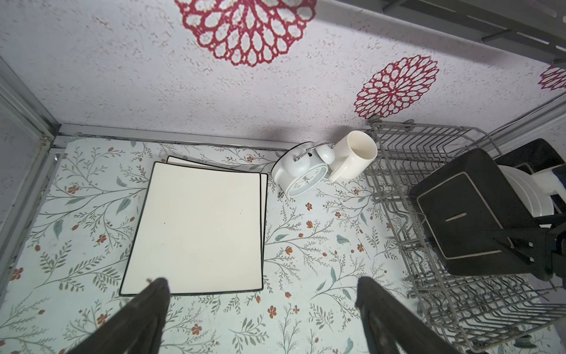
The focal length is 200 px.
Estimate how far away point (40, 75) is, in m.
0.317
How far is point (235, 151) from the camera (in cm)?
47.3
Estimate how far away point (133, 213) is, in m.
0.359
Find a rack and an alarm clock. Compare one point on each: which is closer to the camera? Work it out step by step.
Rack: at (480, 311), depth: about 44.0 cm
Alarm clock: at (299, 168), depth: about 34.3 cm
Comparison: 34.3 < 44.0
Answer: alarm clock
